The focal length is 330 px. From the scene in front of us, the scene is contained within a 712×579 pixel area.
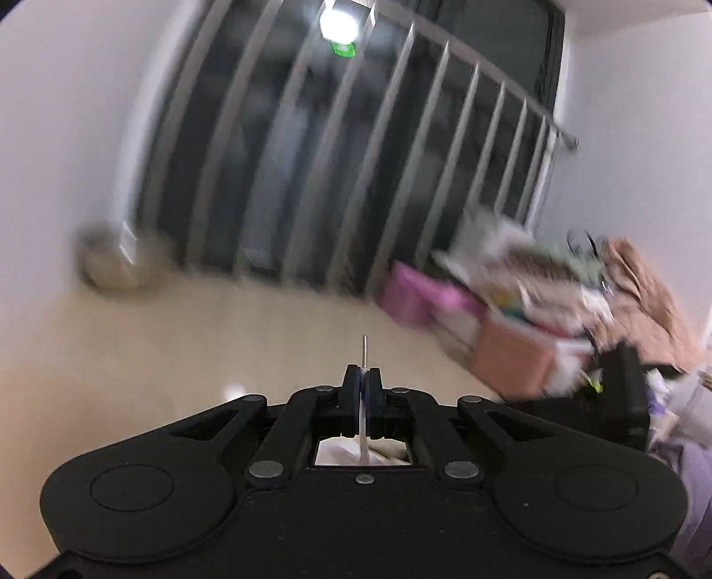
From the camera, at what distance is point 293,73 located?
0.708 metres

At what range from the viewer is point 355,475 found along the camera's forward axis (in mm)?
58

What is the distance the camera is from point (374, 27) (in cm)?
74.0

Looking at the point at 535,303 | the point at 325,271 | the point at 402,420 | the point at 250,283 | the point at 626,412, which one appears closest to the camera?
the point at 402,420

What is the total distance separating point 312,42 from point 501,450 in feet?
3.130

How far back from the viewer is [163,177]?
66.8cm

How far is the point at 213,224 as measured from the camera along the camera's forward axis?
30.09 inches

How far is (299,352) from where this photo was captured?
56.8 centimetres

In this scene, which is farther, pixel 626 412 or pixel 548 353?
pixel 548 353

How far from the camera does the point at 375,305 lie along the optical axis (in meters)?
0.979

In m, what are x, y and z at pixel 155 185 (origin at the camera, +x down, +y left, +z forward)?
(-0.268, 0.522, 0.669)

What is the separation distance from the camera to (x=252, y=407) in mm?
84

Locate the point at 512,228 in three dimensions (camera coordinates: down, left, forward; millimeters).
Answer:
(-181, -416, 853)

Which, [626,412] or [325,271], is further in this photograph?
[325,271]

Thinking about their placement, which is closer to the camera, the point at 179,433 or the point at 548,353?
the point at 179,433

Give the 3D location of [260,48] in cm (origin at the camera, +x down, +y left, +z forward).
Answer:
(-63.3, 27.1, 65.2)

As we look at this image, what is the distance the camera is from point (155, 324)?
47.9 cm

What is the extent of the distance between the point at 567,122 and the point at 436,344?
45.61 inches

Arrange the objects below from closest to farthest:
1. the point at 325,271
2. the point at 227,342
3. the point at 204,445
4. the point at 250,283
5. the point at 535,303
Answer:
the point at 204,445 → the point at 227,342 → the point at 535,303 → the point at 250,283 → the point at 325,271

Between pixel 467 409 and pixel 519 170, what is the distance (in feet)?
3.905

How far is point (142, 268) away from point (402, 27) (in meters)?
0.971

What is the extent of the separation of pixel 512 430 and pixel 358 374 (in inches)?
2.47

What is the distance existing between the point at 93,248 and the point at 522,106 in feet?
4.254
